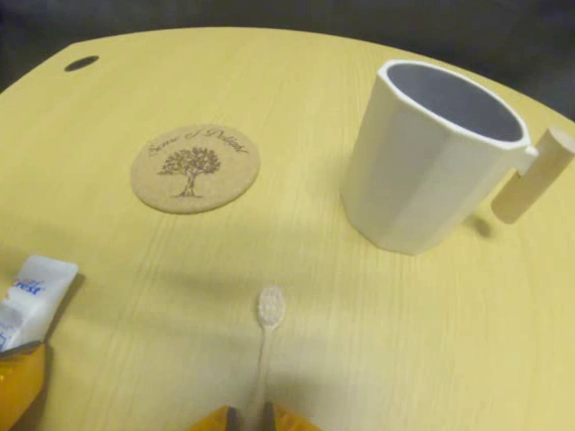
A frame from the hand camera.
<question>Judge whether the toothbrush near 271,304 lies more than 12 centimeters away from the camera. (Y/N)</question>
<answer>Y</answer>
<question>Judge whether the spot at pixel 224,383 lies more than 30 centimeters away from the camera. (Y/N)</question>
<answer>N</answer>
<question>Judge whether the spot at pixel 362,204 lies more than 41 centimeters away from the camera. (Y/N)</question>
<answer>N</answer>
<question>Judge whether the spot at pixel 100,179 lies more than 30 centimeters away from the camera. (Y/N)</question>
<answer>N</answer>
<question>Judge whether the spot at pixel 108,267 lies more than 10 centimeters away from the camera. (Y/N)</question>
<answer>Y</answer>
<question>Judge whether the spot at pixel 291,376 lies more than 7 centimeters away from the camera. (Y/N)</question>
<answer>Y</answer>
